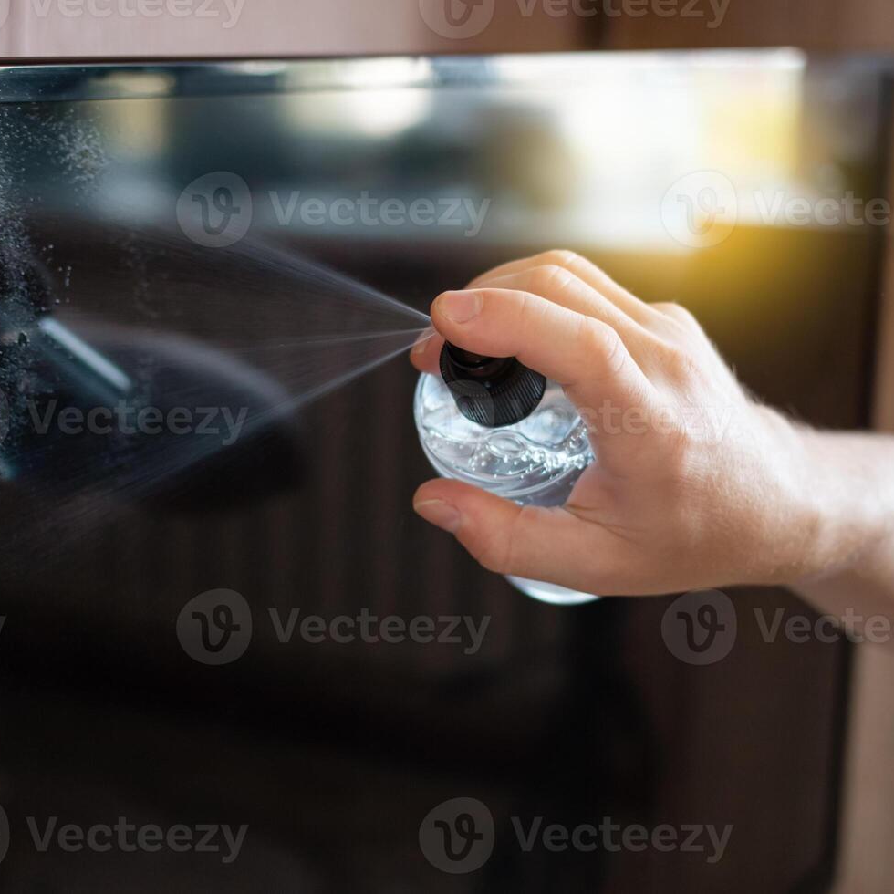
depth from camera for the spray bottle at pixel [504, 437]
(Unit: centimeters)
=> Maybe 52.5 centimeters.
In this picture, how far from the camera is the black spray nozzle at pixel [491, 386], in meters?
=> Roughly 0.475 meters.
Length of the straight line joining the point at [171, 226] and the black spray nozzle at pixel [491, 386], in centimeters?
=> ~13.3 centimeters
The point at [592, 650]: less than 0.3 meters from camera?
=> No.
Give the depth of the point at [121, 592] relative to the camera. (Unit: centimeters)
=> Close to 53.1 centimeters.
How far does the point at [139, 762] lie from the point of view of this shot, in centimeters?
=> Approximately 54.4 centimeters.
